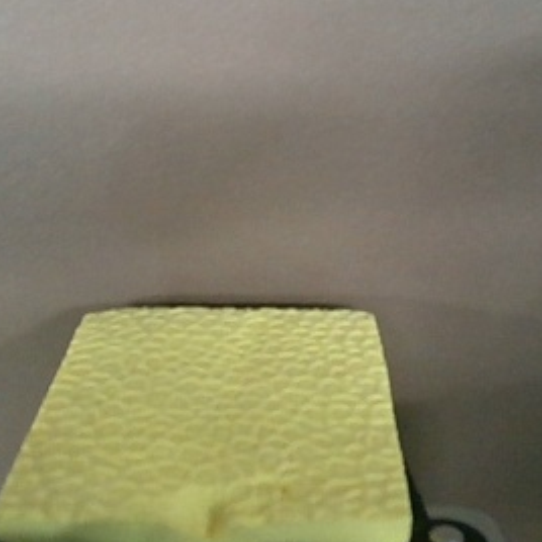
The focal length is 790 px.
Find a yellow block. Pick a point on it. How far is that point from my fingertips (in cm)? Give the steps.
Where the fingertips would meet: pixel (224, 487), depth ~ 16.4 cm
Yellow block: pixel (201, 510), depth ~ 10.6 cm
Ahead = object depth - fingertip depth = 10.6 - 16.4 = -5.8 cm
Right of the fingertips ~ 0.1 cm
Down from the fingertips ~ -1.9 cm
Straight-line distance = sqrt(ahead**2 + right**2 + down**2) = sqrt((-5.8)**2 + 0.1**2 + (-1.9)**2) = 6.1 cm
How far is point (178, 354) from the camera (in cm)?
14.2
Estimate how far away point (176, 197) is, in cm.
15.7
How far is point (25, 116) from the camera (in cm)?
15.2
